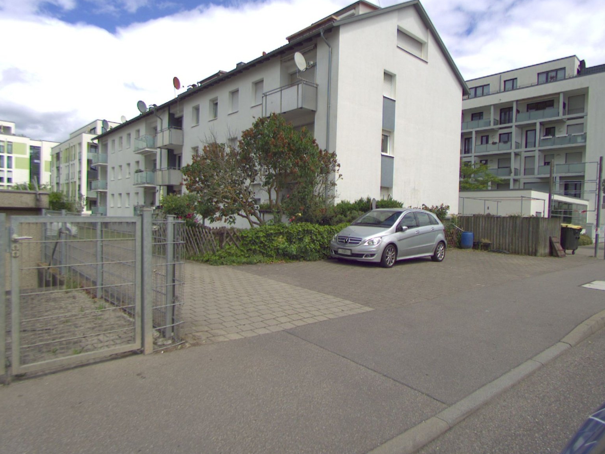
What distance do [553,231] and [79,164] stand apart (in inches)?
2520

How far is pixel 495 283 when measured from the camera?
8.70 meters

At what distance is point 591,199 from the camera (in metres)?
38.5

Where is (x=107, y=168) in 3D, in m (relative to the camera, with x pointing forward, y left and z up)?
(40.43, 20.58, 5.98)

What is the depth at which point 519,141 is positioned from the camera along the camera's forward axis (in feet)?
148

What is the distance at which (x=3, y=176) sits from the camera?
76284 mm

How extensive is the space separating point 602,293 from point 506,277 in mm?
1925

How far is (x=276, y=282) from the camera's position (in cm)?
747

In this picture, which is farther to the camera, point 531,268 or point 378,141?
point 378,141

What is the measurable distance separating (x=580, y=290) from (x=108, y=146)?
42.6 meters

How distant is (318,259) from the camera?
36.1 feet

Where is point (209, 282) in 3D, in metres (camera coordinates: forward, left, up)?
(7.08, 1.70, -0.97)

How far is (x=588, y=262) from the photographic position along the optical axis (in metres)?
13.8

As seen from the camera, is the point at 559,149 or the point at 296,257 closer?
the point at 296,257

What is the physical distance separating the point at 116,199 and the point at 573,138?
46149 millimetres

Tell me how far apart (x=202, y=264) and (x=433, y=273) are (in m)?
5.50

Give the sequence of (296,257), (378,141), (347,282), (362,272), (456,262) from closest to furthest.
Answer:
(347,282) < (362,272) < (296,257) < (456,262) < (378,141)

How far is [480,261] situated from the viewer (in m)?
12.2

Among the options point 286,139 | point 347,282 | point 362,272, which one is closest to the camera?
point 347,282

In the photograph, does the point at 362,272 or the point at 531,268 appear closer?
the point at 362,272

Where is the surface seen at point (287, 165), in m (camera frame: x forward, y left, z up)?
(10.27, 0.39, 1.56)

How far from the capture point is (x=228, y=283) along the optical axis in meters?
7.15

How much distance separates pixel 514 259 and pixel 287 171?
8281 mm
